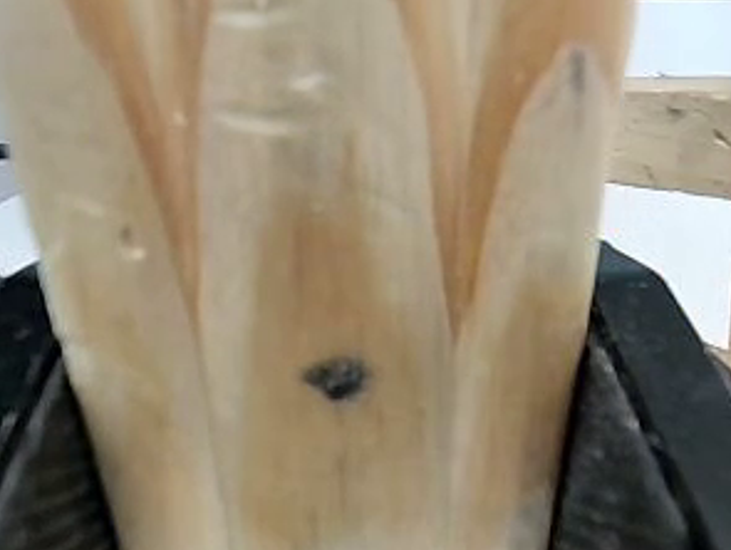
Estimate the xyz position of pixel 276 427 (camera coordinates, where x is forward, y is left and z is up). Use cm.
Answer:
(6.4, 0.8, -1.3)

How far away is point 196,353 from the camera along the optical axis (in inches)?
2.40

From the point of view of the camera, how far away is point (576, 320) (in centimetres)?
6.6

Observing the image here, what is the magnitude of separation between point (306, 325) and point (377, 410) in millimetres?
10

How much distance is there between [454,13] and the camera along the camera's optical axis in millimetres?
53

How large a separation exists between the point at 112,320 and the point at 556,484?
4.5 cm

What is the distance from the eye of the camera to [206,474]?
0.068 meters

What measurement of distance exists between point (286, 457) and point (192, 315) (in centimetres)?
1.6

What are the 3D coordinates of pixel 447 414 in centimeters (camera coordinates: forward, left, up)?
(6.6, -0.7, -1.2)

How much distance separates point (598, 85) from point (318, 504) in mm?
43

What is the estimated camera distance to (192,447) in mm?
66

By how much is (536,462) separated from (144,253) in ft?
0.134

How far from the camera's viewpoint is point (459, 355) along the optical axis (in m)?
0.063

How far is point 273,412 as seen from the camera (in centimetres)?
6.4

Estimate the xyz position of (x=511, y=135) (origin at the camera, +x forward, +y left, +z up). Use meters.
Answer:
(0.057, -0.011, 0.011)

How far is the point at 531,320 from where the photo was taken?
0.064m

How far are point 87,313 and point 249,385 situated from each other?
0.047 feet

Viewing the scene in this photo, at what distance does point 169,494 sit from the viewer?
2.75 inches
